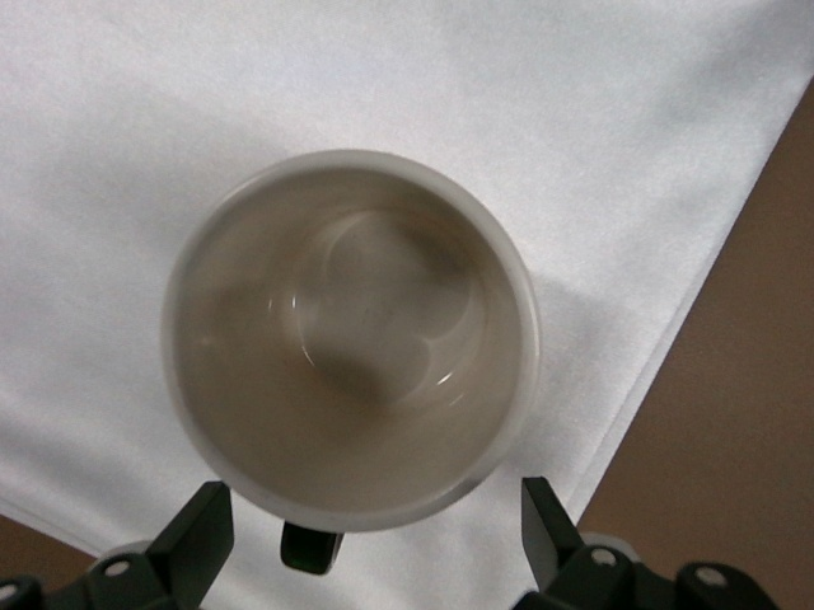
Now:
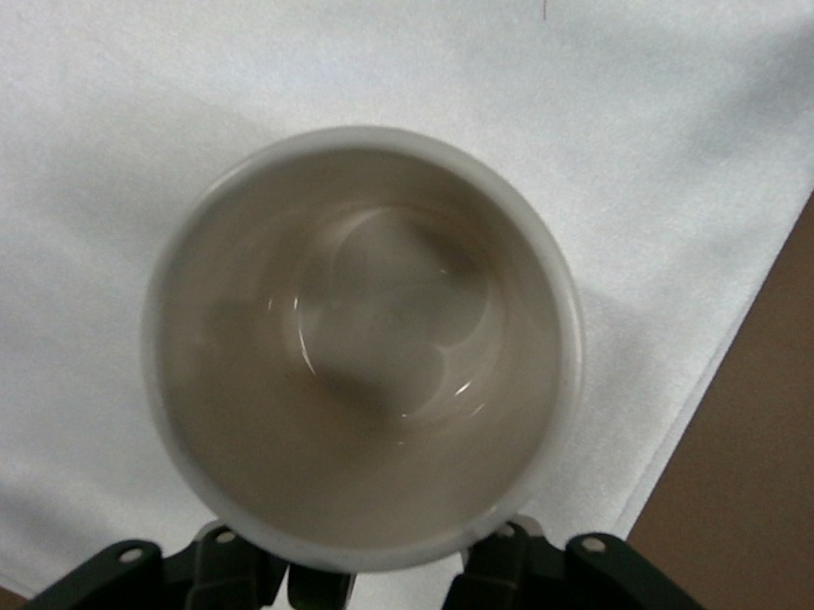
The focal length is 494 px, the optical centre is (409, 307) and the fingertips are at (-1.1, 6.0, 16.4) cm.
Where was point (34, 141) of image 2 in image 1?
[54, 116]
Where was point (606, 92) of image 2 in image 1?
[581, 64]
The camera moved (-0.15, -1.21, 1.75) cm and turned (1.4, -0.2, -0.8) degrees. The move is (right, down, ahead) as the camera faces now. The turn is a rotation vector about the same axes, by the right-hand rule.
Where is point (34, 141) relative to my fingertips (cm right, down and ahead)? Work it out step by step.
In image 1: (54, 116)
Lens distortion: small
Without the rotation = (54, 116) rotated by (-1.4, 0.2, 0.8) degrees = (62, 125)
Shift in x = 62 - 34 = 28 px
Pixels from centre = 62 - 409 = -347 px
Depth = (focal length * move right - pixels from centre * move ahead) / shift = (494 * (-0.15) - (-347) * 1.75) / 28 = (-74.1 - (-607.25)) / 28 = 533.15 / 28 = 19.0 cm
Right of the camera: about -14.6 cm
Down from the camera: about -6.5 cm
Offset = (right, down, depth) - fingertips = (-14.6, -6.5, 19.0) - (-1.1, 6.0, 16.4) = (-13.5, -12.5, 2.6) cm
Between the fingers? no
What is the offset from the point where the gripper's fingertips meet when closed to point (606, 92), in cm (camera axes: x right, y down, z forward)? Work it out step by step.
In image 1: (581, 64)
Lens distortion: small
Without the rotation = (581, 64) rotated by (-1.4, 0.2, 0.8) degrees = (584, 81)
Shift in x = 584 - 606 = -22 px
Pixels from centre = 584 - 409 = 175 px
Depth = (focal length * move right - pixels from centre * move ahead) / shift = (494 * (-0.15) - 175 * 1.75) / (-22) = (-74.1 - 306.25) / (-22) = -380.35 / (-22) = 17.3 cm
Right of the camera = (x - centre x) * depth / focal length = (606 - 409) * 17.3 / 494 = 6.9 cm
Down from the camera = (y - centre y) * depth / focal length = (92 - 307) * 17.3 / 494 = -7.5 cm
Offset = (right, down, depth) - fingertips = (6.9, -7.5, 17.3) - (-1.1, 6.0, 16.4) = (8.0, -13.5, 0.9) cm
Between the fingers? no
